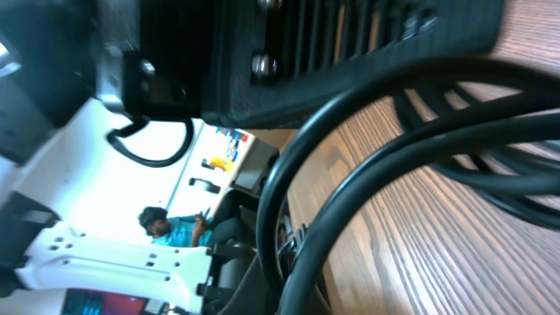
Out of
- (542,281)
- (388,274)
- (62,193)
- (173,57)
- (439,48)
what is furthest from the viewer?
(62,193)

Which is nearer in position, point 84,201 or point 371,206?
point 371,206

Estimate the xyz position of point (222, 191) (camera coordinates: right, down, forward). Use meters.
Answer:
(-0.439, 0.259, 2.272)

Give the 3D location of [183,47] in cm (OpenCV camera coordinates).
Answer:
(-3.3, -3.7, 10.0)

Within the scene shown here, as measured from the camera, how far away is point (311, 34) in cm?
8.5

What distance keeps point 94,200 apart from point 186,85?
10.528 ft

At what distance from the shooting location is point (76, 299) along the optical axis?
134.9cm

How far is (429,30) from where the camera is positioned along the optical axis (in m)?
0.07

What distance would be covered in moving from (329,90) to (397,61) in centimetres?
2.0

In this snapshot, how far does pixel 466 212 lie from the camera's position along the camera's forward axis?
10.54 inches

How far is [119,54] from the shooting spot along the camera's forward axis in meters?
0.09

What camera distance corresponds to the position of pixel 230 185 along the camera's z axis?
2.39 m

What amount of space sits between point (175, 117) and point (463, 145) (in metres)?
0.09

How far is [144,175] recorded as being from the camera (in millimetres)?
2800

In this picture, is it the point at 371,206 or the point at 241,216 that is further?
the point at 241,216

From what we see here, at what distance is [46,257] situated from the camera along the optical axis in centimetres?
30.3

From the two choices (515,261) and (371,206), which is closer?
(515,261)

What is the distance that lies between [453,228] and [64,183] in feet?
10.92

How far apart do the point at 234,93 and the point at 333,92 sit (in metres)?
0.03

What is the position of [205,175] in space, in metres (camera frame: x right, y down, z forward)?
(-0.625, 0.153, 2.481)

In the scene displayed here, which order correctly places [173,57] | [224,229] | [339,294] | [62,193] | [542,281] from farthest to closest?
[62,193] > [224,229] > [339,294] > [542,281] > [173,57]

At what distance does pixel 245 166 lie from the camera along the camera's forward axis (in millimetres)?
2399

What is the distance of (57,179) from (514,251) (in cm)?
341.8
